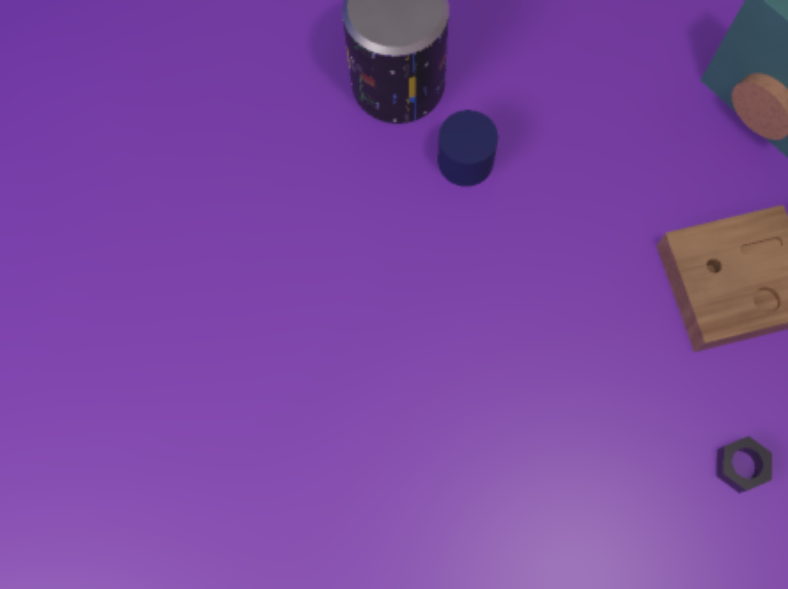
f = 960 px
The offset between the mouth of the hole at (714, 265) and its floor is 0.014m.
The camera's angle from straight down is 17 deg.
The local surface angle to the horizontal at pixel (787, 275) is 0 deg.
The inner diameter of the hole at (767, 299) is 0.019m.
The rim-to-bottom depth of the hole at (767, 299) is 0.006m.
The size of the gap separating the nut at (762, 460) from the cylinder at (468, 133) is 0.257m.
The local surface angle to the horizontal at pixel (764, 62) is 90 deg.
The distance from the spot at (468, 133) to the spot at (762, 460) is 0.304m.
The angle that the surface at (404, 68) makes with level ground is 90 deg.
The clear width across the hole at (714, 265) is 0.011m.
